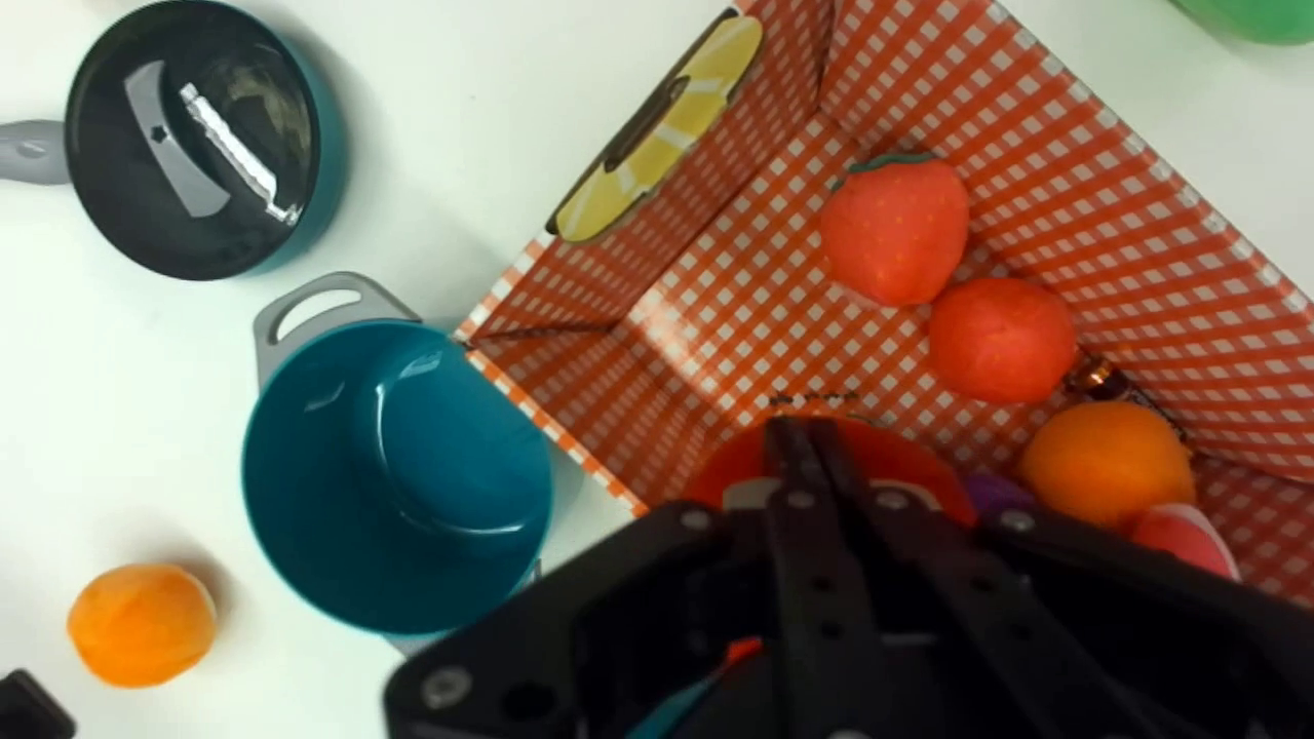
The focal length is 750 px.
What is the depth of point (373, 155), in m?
0.33
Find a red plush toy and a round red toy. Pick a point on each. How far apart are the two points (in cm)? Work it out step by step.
Red plush toy: pixel (891, 222), depth: about 26.2 cm
Round red toy: pixel (1001, 321), depth: about 26.7 cm
Gap across the image: about 5.3 cm
Depth gap = 26.7 - 26.2 = 0.5 cm
Distance = sqrt(gap across the image^2 + depth gap^2) = sqrt(5.3^2 + 0.5^2) = 5.3 cm
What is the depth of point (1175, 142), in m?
0.31
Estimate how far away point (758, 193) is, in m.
0.31
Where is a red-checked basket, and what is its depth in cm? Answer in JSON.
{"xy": [659, 324], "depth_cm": 32.3}
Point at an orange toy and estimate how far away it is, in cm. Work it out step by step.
Position in the image: (144, 609)
Opposite edges: (116, 569), (171, 679)
Apparent size = sqrt((171 - 116)^2 + (679 - 569)^2) = 123 px
Actual size: about 5.4 cm
Distance = focal length * actual size / apparent size = 750 * 5.4 / 123 = 32.9 cm
